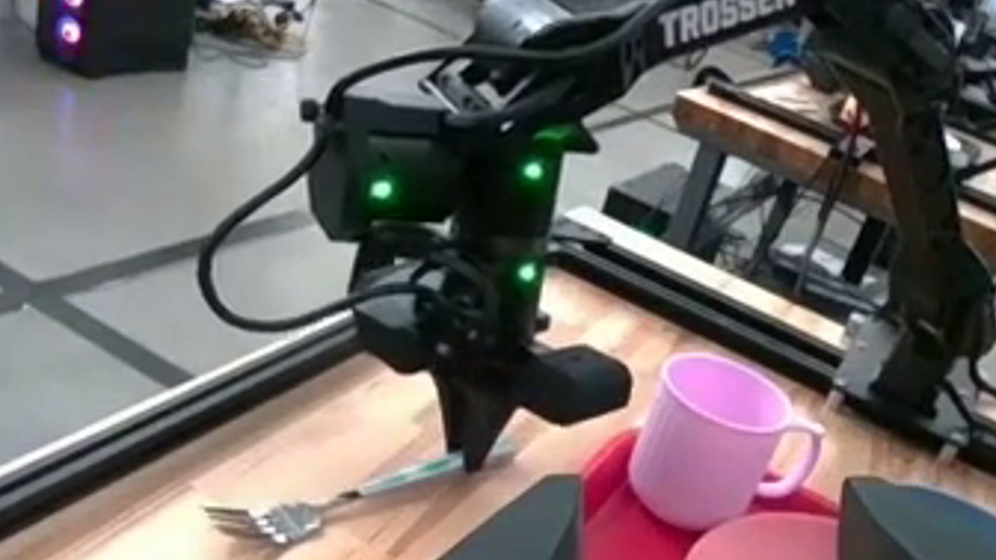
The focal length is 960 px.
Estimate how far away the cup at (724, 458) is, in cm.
61.9
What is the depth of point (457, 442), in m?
0.595
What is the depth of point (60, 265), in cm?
219.1
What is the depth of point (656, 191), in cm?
243.1
